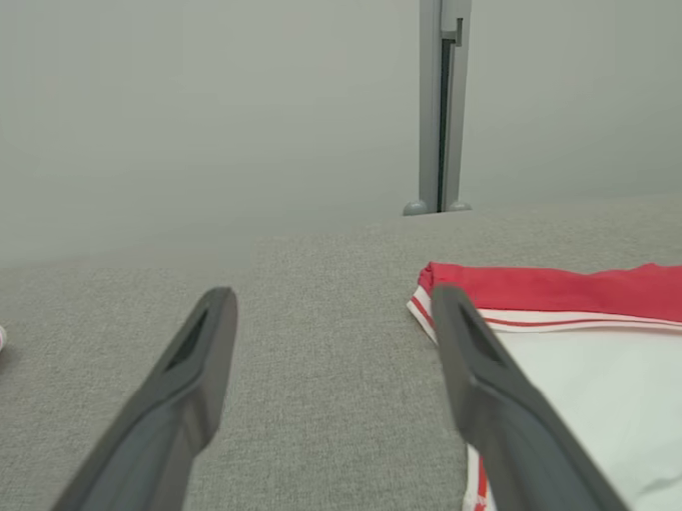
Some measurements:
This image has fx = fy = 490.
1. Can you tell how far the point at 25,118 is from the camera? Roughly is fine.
Approximately 70 centimetres.
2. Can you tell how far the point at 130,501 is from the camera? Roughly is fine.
Approximately 6 centimetres.
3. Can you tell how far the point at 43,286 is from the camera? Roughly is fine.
Approximately 41 centimetres.
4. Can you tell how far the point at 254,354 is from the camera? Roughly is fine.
Approximately 29 centimetres.
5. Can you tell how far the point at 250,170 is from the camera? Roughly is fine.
Approximately 76 centimetres.
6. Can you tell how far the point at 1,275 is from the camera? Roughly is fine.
Approximately 45 centimetres.
